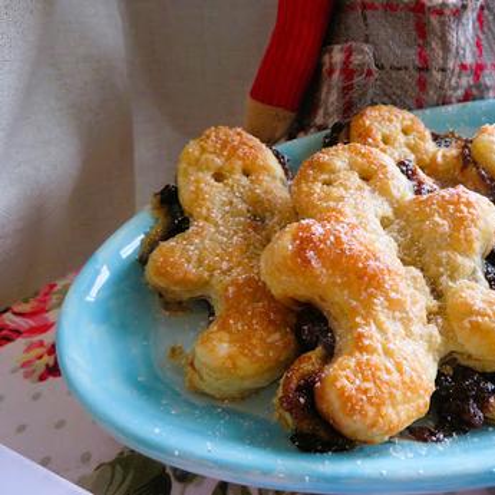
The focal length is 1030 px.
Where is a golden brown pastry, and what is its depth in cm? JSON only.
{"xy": [429, 250], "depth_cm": 29.9}
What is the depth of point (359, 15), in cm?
36.6
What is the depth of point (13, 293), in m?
0.395
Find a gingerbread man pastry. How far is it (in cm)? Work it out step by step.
Location: (228, 261)
Endpoints: (220, 126), (234, 396)
Size in the image = sqrt((234 - 220)**2 + (396 - 126)**2) = 270 px
Physical size ~ 8.1 cm
Distance from the camera = focal length * physical size / size in the image = 1030 * 8.1 / 270 = 30.9 cm
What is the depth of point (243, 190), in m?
0.326
